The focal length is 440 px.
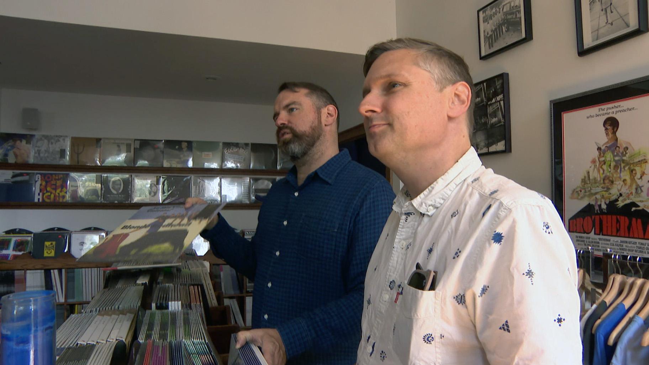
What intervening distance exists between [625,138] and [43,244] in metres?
3.60

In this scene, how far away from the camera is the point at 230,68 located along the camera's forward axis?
3.63 metres

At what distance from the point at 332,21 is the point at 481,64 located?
1282 mm

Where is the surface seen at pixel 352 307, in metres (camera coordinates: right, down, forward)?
(0.08, 0.36, 1.26)

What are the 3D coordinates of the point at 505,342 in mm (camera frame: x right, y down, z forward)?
(237, 209, 573)

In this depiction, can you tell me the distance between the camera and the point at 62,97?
446cm

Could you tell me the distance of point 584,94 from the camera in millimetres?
1654

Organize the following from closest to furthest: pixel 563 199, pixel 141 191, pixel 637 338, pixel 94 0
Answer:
pixel 637 338 < pixel 563 199 < pixel 94 0 < pixel 141 191

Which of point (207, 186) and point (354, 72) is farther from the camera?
point (207, 186)

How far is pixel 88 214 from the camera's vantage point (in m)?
4.51

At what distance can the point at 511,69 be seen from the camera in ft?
6.83

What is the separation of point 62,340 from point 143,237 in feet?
1.00

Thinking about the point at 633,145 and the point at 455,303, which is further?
the point at 633,145

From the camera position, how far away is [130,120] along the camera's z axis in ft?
15.3

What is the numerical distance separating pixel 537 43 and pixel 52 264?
3134 mm

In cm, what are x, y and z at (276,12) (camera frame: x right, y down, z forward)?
(-33, -118, 306)

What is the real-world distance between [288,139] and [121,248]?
0.77m

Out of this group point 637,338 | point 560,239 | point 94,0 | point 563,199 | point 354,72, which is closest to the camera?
point 560,239

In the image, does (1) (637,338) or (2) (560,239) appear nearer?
(2) (560,239)

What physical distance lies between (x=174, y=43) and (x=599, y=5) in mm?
2494

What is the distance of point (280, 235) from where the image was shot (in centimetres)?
158

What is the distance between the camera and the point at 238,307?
3703mm

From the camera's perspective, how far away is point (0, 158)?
4.27m
